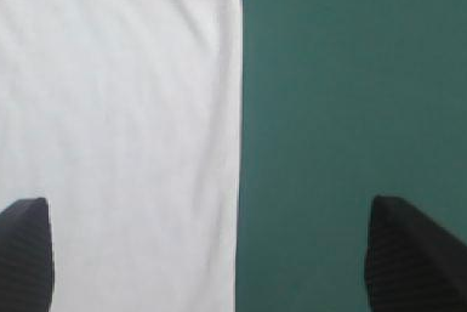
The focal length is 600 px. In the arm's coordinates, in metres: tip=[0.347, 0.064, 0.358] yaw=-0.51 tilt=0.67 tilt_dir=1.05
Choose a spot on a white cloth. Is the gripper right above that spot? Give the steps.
White cloth: at (26, 1)
Spot straight below the gripper: (193, 262)
Gap right in the picture ≈ -0.122 m
Gap up in the picture ≈ 0.175 m
Picture right, in the arm's axes = (cos(yaw), sin(yaw)) = (cos(-0.51), sin(-0.51)) = (0.873, -0.488)
Picture up, in the arm's axes = (-sin(yaw), cos(yaw)) = (0.488, 0.873)
Move = gap right × picture right + gap up × picture up = -0.122 × (0.873, -0.488) + 0.175 × (0.488, 0.873) = (-0.021, 0.212) m
Target = tip + move = (0.347, 0.064) + (-0.021, 0.212) = (0.326, 0.276) m
Distance to move = √((-0.021)² + 0.212²) = 0.213 m
Lined up (within 0.02 m)? 0.213 ≥ 0.02, so no
